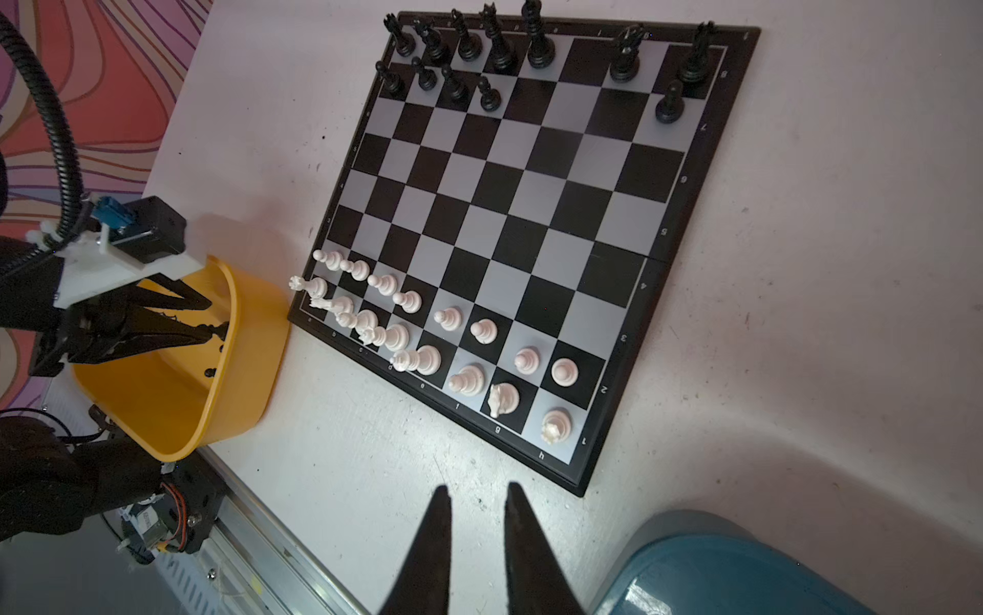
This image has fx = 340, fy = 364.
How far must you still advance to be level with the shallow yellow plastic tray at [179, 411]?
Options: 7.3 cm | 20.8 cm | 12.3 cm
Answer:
20.8 cm
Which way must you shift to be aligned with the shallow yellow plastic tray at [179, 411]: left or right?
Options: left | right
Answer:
left
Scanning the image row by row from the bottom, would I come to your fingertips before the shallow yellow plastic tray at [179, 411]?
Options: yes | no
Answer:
yes
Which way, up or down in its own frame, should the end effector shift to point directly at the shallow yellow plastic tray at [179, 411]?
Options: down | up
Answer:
down
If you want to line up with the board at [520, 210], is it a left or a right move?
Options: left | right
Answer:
right
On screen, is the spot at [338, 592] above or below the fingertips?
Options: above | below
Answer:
below
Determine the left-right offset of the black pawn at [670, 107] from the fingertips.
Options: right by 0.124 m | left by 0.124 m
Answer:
right by 0.124 m
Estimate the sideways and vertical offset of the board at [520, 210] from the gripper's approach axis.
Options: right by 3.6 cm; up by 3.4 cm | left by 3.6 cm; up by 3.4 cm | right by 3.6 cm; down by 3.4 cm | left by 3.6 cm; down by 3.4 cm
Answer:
right by 3.6 cm; up by 3.4 cm
